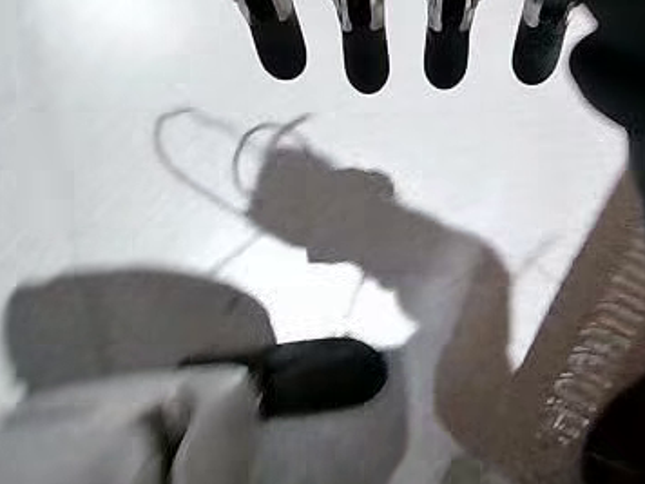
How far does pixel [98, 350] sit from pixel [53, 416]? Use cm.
24.9

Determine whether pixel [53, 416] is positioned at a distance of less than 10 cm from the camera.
No.

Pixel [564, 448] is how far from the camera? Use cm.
50.9

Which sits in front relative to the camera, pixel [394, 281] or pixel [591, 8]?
pixel [591, 8]

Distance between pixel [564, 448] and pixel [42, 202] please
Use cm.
51.2

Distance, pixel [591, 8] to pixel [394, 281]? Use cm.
45.8

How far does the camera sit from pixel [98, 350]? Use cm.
50.6

